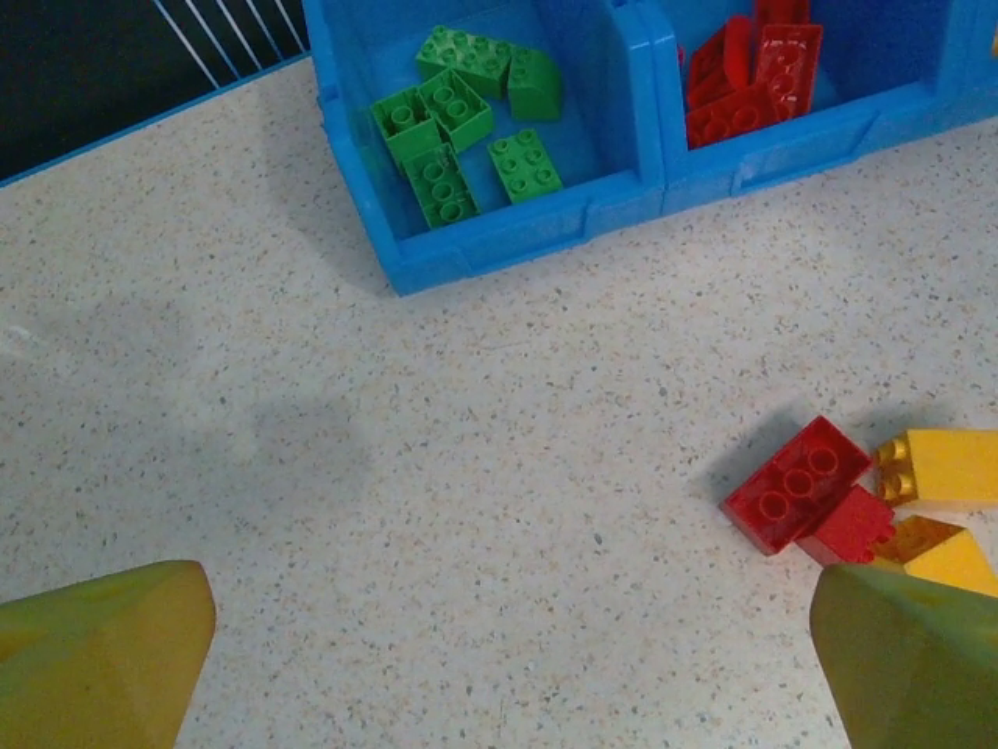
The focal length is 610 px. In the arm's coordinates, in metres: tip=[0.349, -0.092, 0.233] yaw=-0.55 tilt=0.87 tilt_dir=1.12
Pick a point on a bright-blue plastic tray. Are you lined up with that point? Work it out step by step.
Bright-blue plastic tray: pixel (909, 66)
Going straight down, the gripper lands at: (563, 617)
Offset right in the picture ≈ 0.192 m
Offset up in the picture ≈ 0.266 m
Picture right, in the arm's axes = (cos(yaw), sin(yaw)) = (cos(-0.55), sin(-0.55)) = (0.853, -0.523)
Picture up, in the arm's axes = (-sin(yaw), cos(yaw)) = (0.523, 0.853)
Move = offset right × picture right + offset up × picture up = 0.192 × (0.853, -0.523) + 0.266 × (0.523, 0.853) = (0.303, 0.126) m
Target = tip + move = (0.349, -0.092) + (0.303, 0.126) = (0.652, 0.034) m
Length of the move = √(0.303² + 0.126²) = 0.328 m
Lined up (within 0.02 m)? 0.328 ≥ 0.02, so no
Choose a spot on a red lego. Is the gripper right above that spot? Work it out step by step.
Red lego: pixel (858, 523)
Going straight down, the gripper lands at: (563, 617)
Offset right in the picture ≈ 0.130 m
Offset up in the picture ≈ 0.038 m
Picture right, in the arm's axes = (cos(yaw), sin(yaw)) = (cos(-0.55), sin(-0.55)) = (0.853, -0.523)
Picture up, in the arm's axes = (-sin(yaw), cos(yaw)) = (0.523, 0.853)
Move = offset right × picture right + offset up × picture up = 0.130 × (0.853, -0.523) + 0.038 × (0.523, 0.853) = (0.131, -0.036) m
Target = tip + move = (0.349, -0.092) + (0.131, -0.036) = (0.480, -0.128) m
Length of the move = √(0.131² + (-0.036)²) = 0.136 m
Lined up (within 0.02 m)? 0.136 ≥ 0.02, so no
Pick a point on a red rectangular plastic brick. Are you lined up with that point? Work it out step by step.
Red rectangular plastic brick: pixel (799, 487)
Going straight down, the gripper lands at: (563, 617)
Offset right in the picture ≈ 0.112 m
Offset up in the picture ≈ 0.056 m
Picture right, in the arm's axes = (cos(yaw), sin(yaw)) = (cos(-0.55), sin(-0.55)) = (0.853, -0.523)
Picture up, in the arm's axes = (-sin(yaw), cos(yaw)) = (0.523, 0.853)
Move = offset right × picture right + offset up × picture up = 0.112 × (0.853, -0.523) + 0.056 × (0.523, 0.853) = (0.125, -0.011) m
Target = tip + move = (0.349, -0.092) + (0.125, -0.011) = (0.474, -0.103) m
Length of the move = √(0.125² + (-0.011)²) = 0.125 m
Lined up (within 0.02 m)? 0.125 ≥ 0.02, so no
